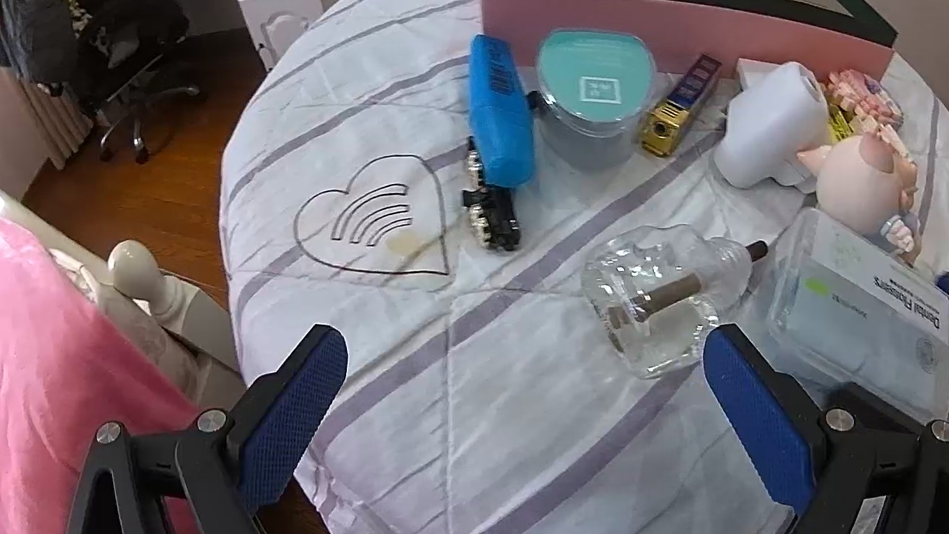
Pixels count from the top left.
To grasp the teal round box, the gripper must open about 4.4 cm.
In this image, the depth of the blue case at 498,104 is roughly 16.8 cm.
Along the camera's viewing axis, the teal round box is 17.4 cm out.
